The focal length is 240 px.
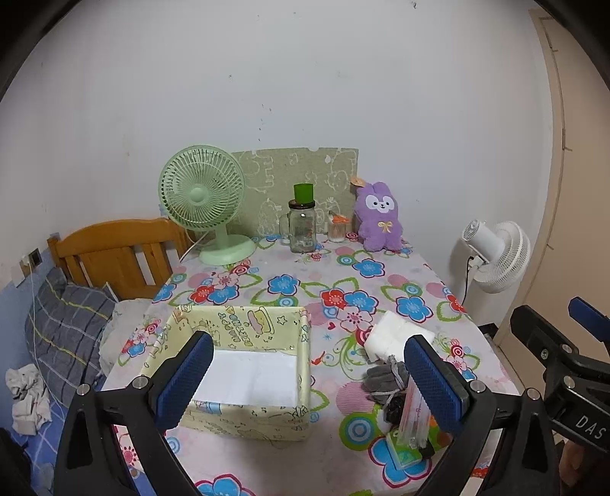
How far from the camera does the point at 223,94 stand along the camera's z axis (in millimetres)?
532

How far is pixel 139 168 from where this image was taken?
609mm

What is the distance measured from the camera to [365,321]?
419mm

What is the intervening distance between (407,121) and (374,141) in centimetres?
14.1

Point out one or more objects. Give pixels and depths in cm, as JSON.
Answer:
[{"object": "folded white cloth", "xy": [397, 334], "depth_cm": 31.5}, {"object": "purple plush rabbit", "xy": [379, 218], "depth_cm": 63.8}, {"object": "small toothpick jar", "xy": [339, 229], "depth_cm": 69.5}, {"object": "white floor fan", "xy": [496, 256], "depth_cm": 63.3}, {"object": "green desk fan", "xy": [204, 202], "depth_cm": 48.1}, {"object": "wooden bed headboard", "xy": [111, 260], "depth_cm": 73.5}]

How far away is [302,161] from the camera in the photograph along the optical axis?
2.184ft

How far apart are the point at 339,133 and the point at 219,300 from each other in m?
0.57

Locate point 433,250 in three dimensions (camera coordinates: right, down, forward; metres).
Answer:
(0.503, -0.063, 0.842)

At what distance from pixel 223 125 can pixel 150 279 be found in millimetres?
665

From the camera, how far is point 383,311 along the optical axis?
43.7 centimetres

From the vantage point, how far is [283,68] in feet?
1.66

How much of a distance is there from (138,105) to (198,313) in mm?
760

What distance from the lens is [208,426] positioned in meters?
0.21

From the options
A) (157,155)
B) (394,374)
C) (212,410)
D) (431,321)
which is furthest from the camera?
(157,155)

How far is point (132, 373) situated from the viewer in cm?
29.4

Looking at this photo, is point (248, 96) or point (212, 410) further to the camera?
point (248, 96)

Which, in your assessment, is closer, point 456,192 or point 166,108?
point 166,108

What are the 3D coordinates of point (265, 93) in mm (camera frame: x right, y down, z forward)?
(-124, -508, 546)
